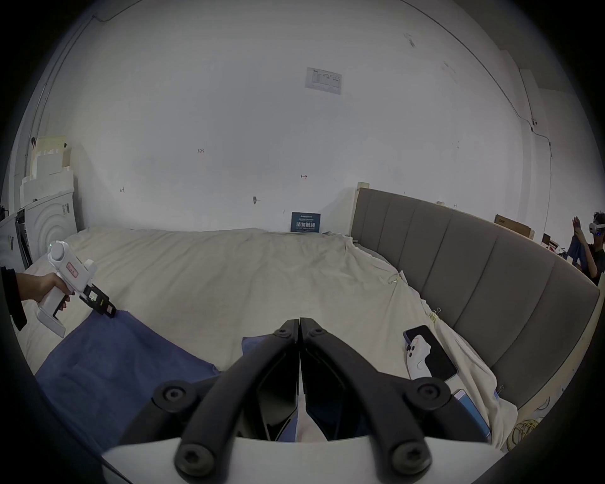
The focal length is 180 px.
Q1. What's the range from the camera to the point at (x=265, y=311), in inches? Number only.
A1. 16.1

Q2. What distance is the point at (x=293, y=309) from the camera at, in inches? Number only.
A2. 16.7

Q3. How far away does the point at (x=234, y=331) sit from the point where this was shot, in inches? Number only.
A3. 13.4

